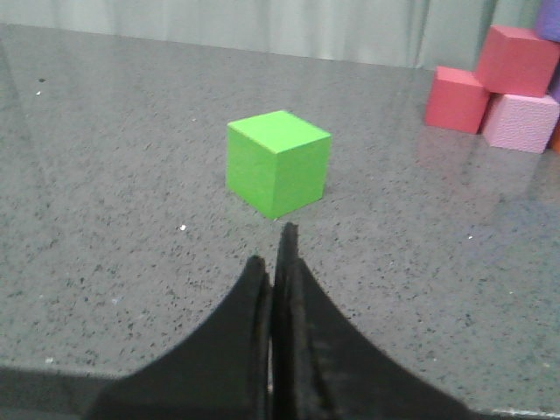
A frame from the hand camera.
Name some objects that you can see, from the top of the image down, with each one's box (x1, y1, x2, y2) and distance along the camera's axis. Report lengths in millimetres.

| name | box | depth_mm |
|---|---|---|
| pink cube | [474, 25, 560, 97] | 463 |
| red cube | [424, 66, 489, 134] | 514 |
| pink cube | [482, 94, 560, 153] | 484 |
| green cube | [227, 110, 331, 219] | 310 |

